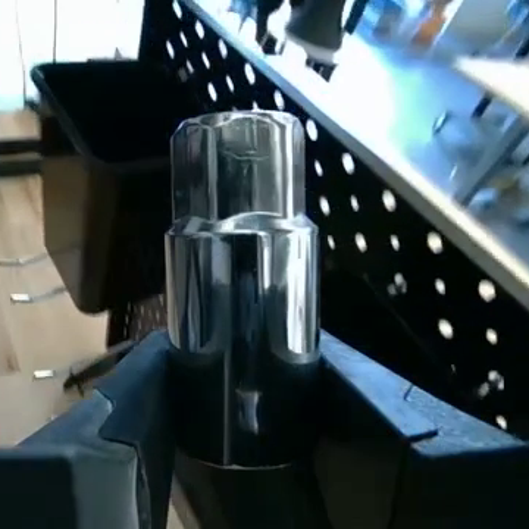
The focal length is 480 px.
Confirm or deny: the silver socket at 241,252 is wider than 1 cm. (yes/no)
Yes.

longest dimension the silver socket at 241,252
6.0 cm.

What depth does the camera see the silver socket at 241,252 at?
7.8 cm.

